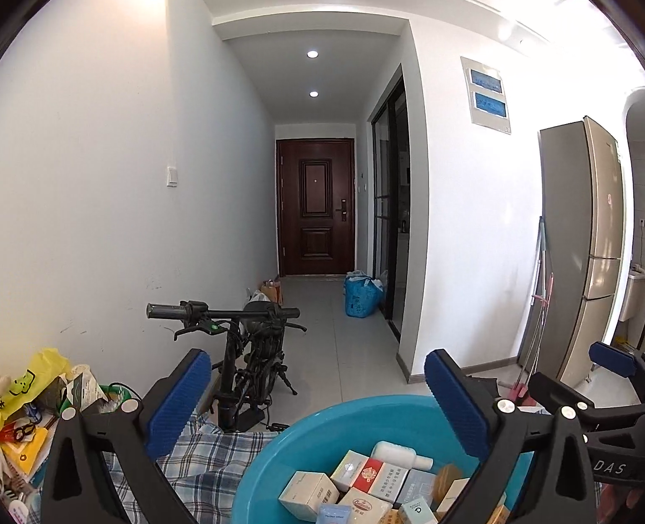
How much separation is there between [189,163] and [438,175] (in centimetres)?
134.0

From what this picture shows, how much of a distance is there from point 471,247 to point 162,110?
1760 millimetres

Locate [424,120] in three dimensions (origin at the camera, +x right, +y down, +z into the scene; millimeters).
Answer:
(574, -805, 1223)

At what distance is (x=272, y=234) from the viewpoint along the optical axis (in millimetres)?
3637

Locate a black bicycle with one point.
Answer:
[243,362]

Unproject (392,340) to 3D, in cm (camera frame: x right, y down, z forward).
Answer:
(61.6, 67.6, 212.0)

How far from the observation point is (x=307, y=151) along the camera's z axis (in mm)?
3801

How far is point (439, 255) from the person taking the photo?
1362mm

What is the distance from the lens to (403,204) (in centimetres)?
219.4

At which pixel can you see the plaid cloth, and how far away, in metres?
[201,458], 0.263 metres

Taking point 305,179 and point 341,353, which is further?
point 305,179

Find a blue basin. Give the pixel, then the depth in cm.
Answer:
(272,467), 21.5 cm

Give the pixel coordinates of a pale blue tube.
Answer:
[334,519]

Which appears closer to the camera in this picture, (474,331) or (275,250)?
(474,331)

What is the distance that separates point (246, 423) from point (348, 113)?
12.230 ft

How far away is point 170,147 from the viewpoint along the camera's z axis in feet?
3.125

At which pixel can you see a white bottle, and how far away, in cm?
(396, 452), 27.0 cm

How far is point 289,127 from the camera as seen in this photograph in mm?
3711

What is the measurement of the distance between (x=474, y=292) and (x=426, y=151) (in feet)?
2.949

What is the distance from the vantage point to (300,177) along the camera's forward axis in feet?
12.756

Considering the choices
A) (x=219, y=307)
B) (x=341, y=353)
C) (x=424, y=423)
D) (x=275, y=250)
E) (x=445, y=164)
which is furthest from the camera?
(x=275, y=250)

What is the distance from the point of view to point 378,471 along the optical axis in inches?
9.46
